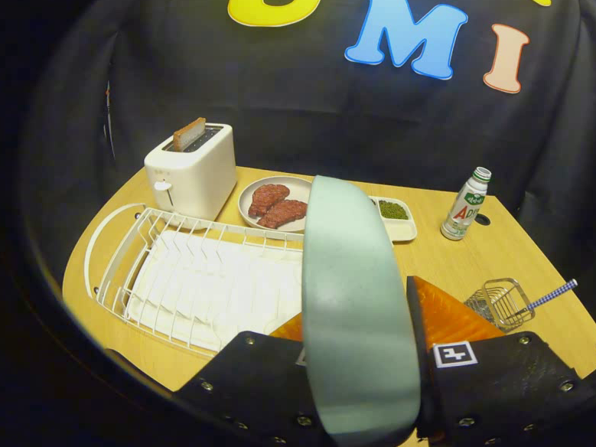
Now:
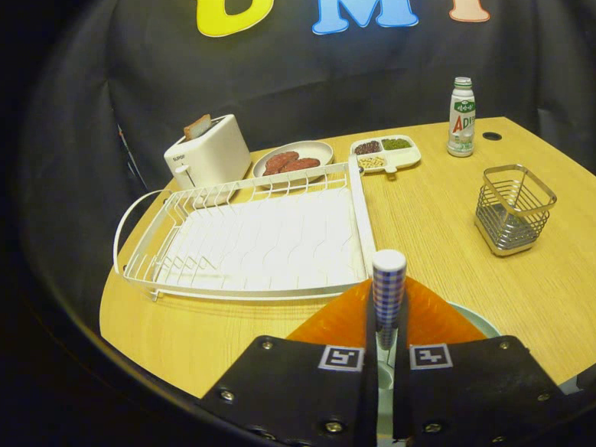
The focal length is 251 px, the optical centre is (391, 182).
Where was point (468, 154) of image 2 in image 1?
[459, 238]
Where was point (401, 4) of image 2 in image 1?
[443, 52]
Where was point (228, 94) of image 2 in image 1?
[231, 94]
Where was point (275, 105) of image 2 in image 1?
[276, 123]
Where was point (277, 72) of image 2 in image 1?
[291, 88]
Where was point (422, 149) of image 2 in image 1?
[418, 224]
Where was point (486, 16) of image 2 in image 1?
[516, 88]
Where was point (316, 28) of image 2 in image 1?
[349, 52]
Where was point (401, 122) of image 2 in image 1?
[396, 177]
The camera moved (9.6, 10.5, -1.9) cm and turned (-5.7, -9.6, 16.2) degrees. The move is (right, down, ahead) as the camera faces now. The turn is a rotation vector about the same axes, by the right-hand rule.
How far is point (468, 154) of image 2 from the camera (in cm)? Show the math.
In image 1: (459, 238)
Lens distortion: too large to triangulate
Depth: about 55.1 cm
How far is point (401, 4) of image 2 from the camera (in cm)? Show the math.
In image 1: (443, 52)
Lens distortion: too large to triangulate
Depth: about 62.5 cm
